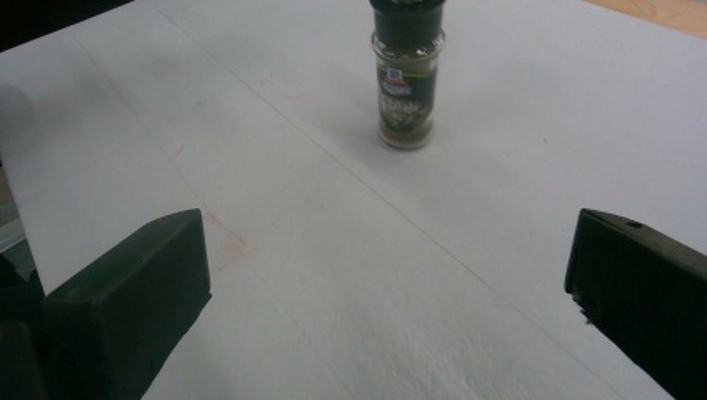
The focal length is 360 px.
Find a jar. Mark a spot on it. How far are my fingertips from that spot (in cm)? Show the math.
Where the fingertips would meet: at (381, 220), depth ≈ 11.2 cm
Jar: at (406, 82), depth ≈ 21.4 cm
Ahead = object depth - fingertip depth = 21.4 - 11.2 = 10.2 cm
Right of the fingertips ≈ 2.3 cm
Down from the fingertips ≈ -7.6 cm
Total distance = sqrt(ahead^2 + right^2 + down^2) = sqrt(10.2^2 + 2.3^2 + (-7.6)^2) = 12.9 cm
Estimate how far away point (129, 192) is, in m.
0.267
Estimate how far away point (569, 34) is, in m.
0.323
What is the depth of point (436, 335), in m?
0.187
